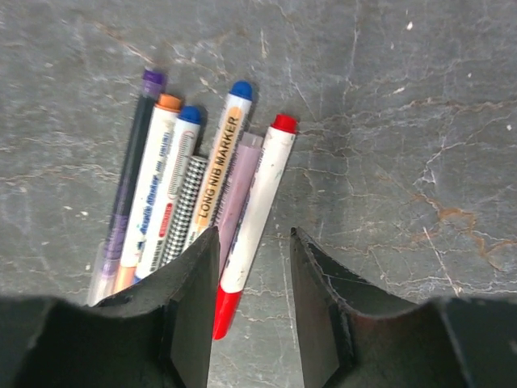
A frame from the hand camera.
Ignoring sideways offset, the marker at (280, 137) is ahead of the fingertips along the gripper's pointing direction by 4.1 centimetres.
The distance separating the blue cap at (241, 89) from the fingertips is 6.7 centimetres.
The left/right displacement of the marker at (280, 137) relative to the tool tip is 1.2 centimetres right.
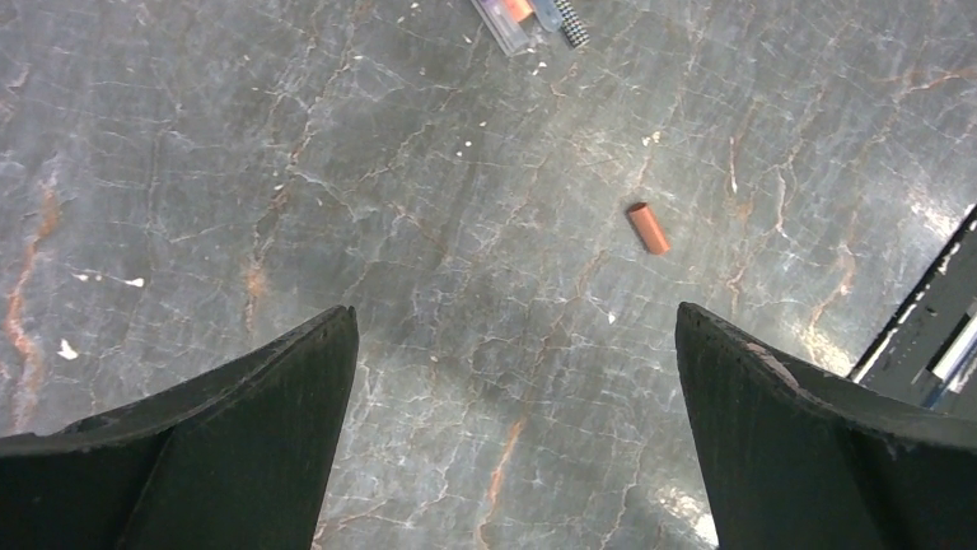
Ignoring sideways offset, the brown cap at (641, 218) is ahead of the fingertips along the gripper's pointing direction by 13.3 centimetres.
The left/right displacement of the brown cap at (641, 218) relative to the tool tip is 7.2 centimetres right.
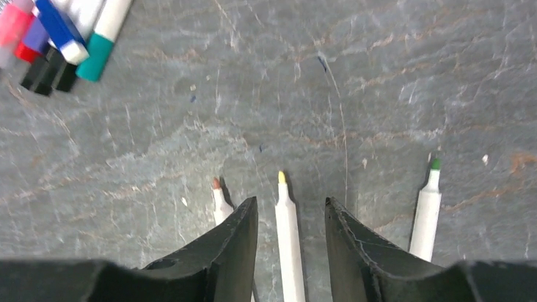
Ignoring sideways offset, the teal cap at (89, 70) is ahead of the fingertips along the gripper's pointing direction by 9.7 centimetres.
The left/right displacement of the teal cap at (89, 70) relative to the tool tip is 13.2 centimetres left.
